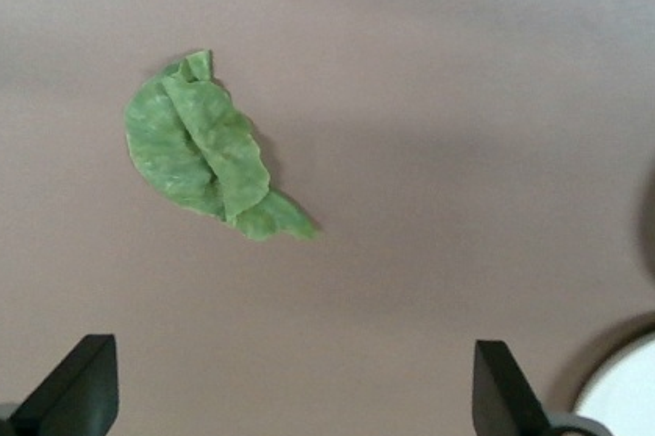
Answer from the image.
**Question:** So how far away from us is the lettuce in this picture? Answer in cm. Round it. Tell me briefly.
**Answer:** Along the camera's viewing axis, the lettuce is 39 centimeters out.

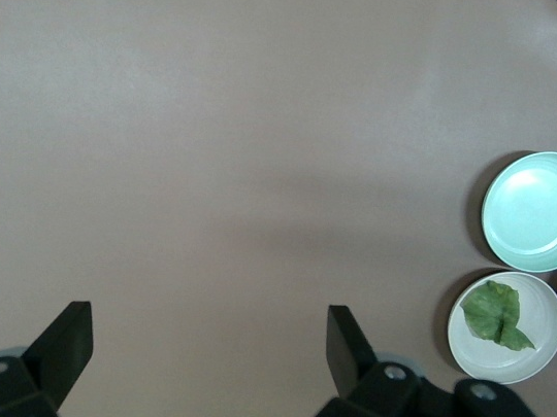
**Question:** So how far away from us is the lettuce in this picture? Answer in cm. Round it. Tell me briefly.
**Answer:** Along the camera's viewing axis, the lettuce is 67 centimeters out.

